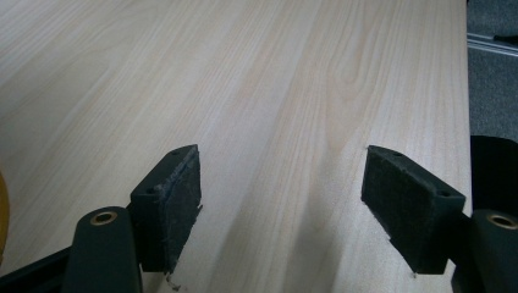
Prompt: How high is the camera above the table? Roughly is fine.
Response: 13 cm

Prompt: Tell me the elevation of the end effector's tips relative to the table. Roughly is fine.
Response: 3 cm

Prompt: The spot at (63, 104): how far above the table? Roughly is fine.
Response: 0 cm

